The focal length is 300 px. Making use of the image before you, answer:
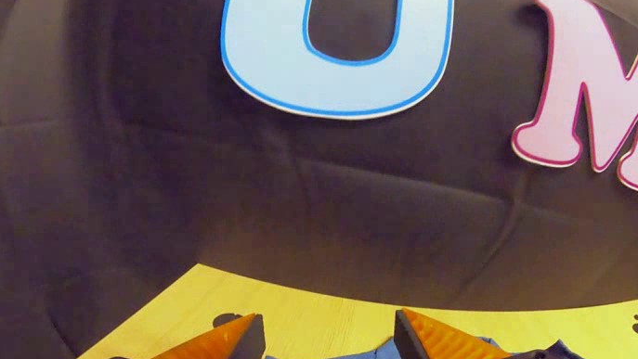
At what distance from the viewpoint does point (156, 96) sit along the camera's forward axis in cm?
35.2

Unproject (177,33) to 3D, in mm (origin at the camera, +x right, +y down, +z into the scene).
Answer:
(-186, -218, 315)

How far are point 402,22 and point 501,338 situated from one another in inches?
21.88

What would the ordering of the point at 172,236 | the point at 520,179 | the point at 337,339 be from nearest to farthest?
1. the point at 520,179
2. the point at 337,339
3. the point at 172,236

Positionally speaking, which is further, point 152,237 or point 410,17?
point 152,237

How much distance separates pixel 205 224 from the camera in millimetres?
428

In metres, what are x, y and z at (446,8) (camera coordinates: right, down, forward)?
(0.144, -0.226, 0.267)

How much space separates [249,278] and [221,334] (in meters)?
0.430

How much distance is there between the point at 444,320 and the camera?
0.419 m

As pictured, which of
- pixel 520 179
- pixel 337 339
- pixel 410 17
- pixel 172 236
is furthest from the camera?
pixel 172 236

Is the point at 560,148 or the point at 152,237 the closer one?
the point at 560,148

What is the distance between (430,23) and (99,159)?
1.745 ft

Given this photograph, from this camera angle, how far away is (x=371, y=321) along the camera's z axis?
0.422 meters

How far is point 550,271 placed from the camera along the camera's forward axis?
0.371 m

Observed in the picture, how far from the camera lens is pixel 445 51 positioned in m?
0.285

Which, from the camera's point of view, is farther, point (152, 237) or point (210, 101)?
point (152, 237)

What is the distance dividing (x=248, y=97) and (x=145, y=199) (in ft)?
0.851

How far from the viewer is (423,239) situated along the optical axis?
1.256ft

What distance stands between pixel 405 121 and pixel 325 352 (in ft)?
1.208

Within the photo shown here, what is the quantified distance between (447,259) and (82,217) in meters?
0.638

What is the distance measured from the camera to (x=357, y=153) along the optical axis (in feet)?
1.150

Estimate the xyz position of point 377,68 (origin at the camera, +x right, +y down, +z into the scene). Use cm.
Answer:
(6.4, -14.1, 30.6)

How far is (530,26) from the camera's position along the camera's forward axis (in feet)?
0.826
